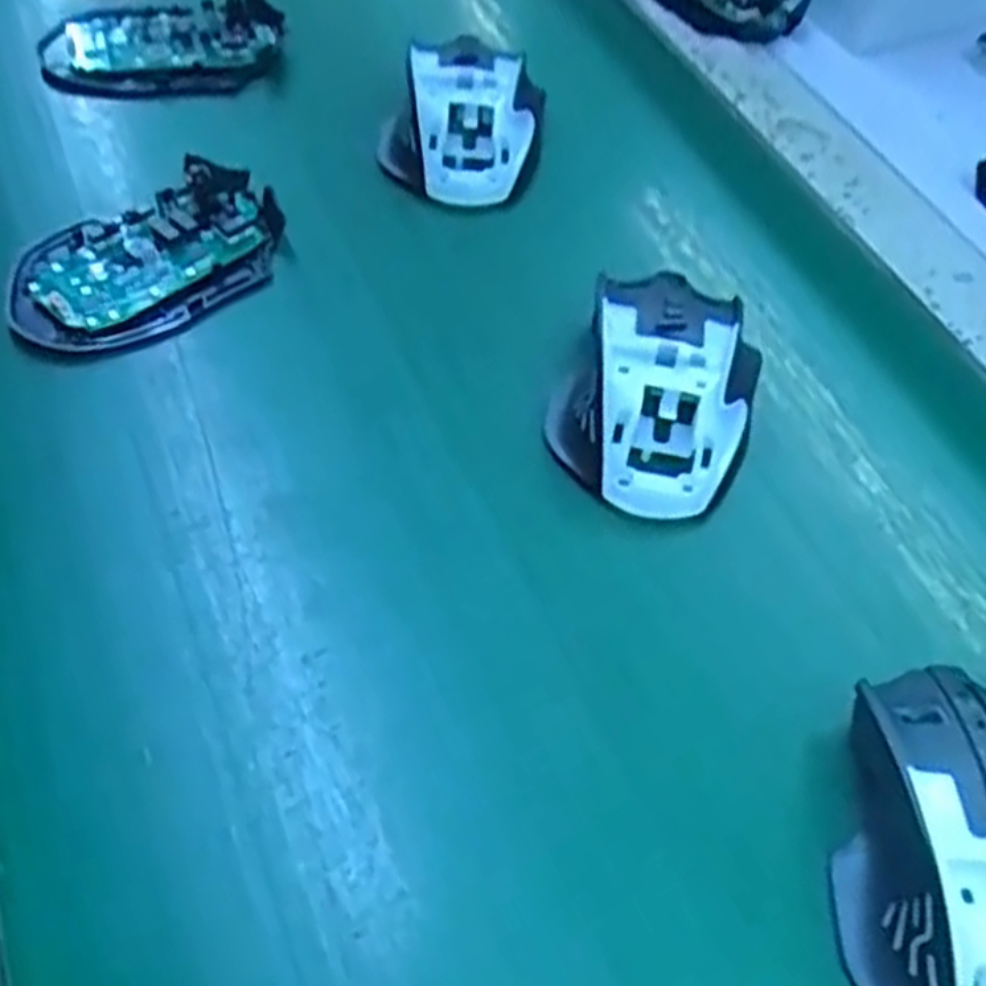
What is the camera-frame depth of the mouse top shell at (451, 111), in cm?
48.2
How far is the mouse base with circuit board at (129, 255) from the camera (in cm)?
41.1
